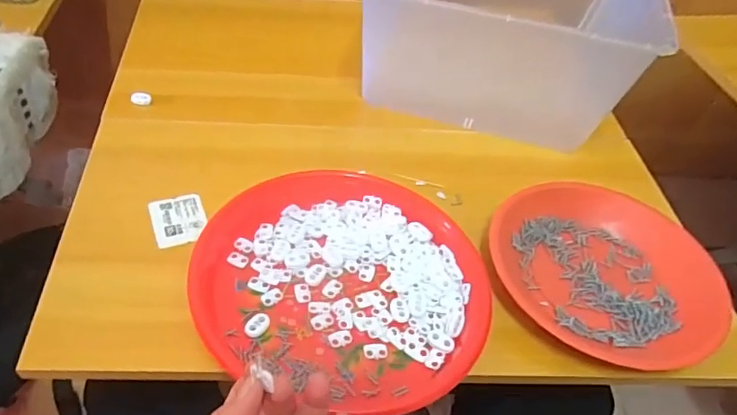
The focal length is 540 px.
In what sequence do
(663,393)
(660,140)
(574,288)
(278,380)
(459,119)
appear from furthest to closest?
(660,140) → (663,393) → (459,119) → (574,288) → (278,380)

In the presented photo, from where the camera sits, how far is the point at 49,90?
651mm

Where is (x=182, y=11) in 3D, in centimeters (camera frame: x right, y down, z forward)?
(-21.0, -21.9, 60.1)

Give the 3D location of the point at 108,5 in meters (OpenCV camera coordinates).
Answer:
(-0.468, -0.362, 0.947)

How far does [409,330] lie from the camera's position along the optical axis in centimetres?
43.8

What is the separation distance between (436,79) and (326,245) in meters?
0.227

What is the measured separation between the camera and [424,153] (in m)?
0.697

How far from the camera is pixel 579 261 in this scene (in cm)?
52.1

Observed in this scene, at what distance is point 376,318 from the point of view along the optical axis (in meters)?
0.440

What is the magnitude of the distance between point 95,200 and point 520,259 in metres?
0.405

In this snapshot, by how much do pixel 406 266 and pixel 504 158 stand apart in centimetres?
26.5

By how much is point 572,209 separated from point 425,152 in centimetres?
21.1

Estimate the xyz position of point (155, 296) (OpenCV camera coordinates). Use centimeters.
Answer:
(-21.4, 8.9, 51.4)

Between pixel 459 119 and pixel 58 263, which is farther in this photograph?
pixel 459 119

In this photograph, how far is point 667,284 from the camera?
1.703ft

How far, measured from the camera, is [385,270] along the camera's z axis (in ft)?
1.561

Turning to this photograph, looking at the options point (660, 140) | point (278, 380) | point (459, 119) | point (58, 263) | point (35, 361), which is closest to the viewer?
point (278, 380)

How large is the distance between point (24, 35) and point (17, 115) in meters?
0.109

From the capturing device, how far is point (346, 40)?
0.669m

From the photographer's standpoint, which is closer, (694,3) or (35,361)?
(35,361)

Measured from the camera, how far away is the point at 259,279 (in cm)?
44.5

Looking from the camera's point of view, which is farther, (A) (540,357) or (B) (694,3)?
(B) (694,3)
